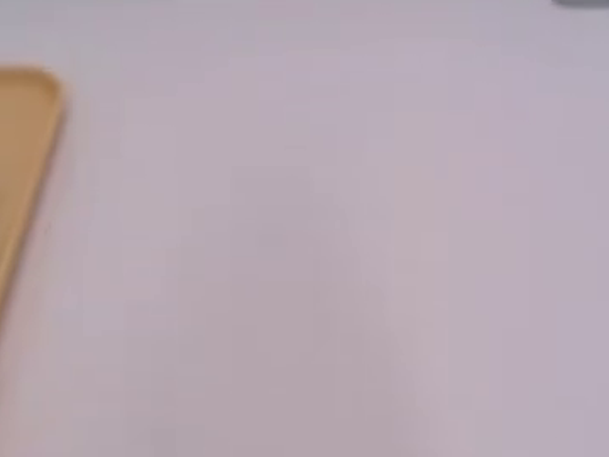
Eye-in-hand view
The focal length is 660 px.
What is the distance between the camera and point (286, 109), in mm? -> 384 millimeters
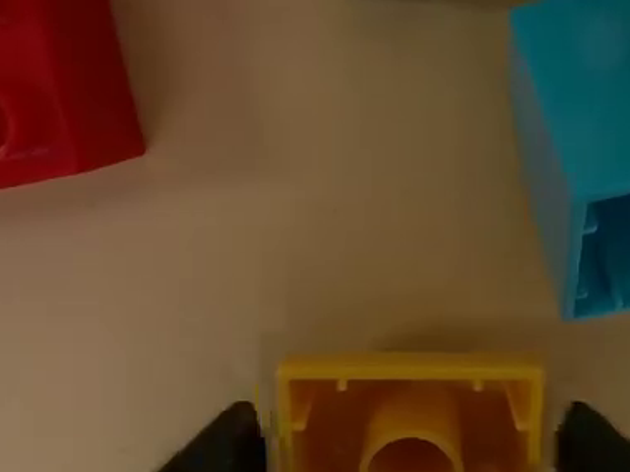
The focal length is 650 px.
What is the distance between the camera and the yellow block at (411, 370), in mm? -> 81 millimeters
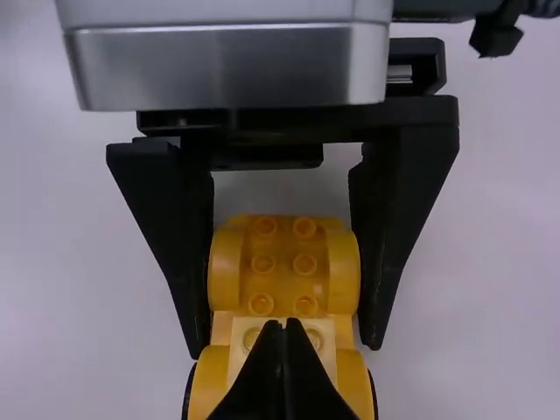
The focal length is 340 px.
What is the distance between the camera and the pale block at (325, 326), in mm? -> 106 millimeters
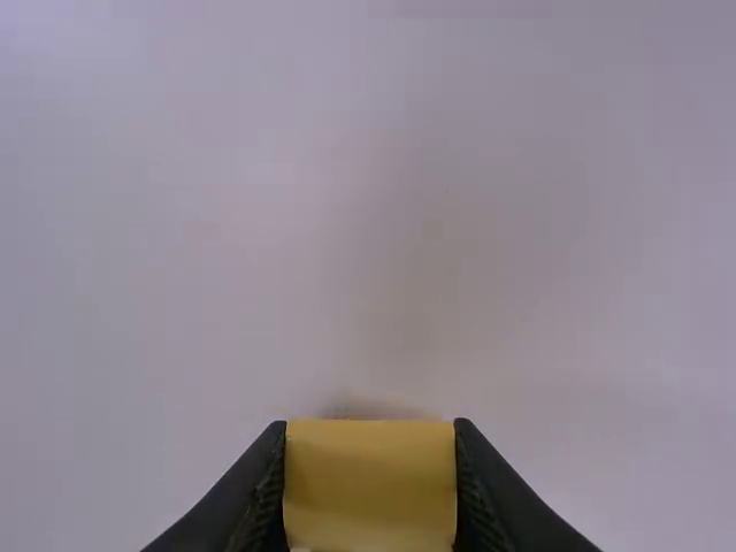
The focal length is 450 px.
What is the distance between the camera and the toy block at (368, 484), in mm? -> 82 millimeters
